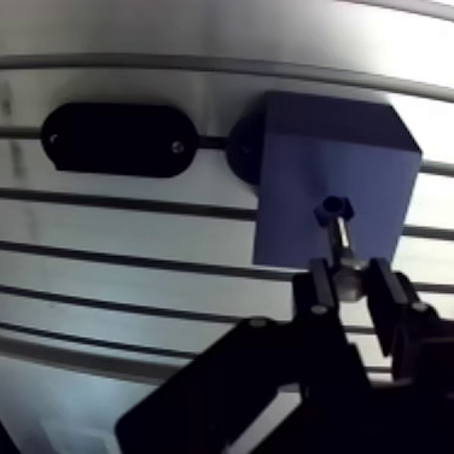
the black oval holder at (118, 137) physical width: 0.044 m
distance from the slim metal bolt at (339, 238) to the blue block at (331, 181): 0.037 m
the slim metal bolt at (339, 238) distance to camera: 0.189 m
